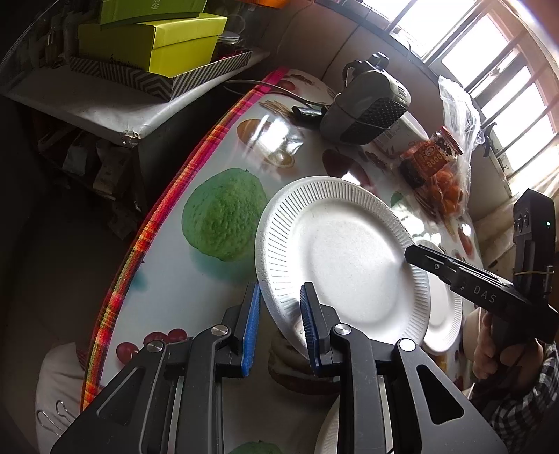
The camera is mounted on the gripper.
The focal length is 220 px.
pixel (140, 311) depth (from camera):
119mm
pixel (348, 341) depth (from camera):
69mm
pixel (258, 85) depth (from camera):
298mm
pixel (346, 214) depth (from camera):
186mm
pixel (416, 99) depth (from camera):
419mm
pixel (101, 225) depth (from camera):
582mm
